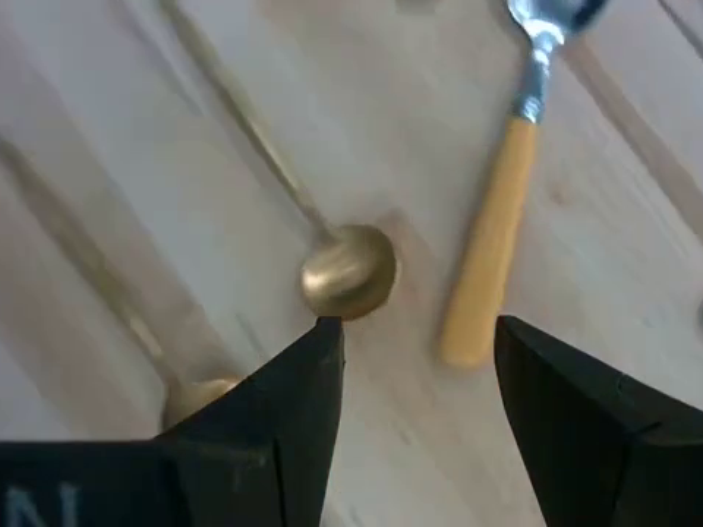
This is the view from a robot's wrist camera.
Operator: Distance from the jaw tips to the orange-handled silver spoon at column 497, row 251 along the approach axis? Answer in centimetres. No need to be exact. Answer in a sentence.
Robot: Along where the gripper points, the separation between its tips and the orange-handled silver spoon at column 497, row 251 is 7 cm.
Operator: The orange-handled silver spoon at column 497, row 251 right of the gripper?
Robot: Yes
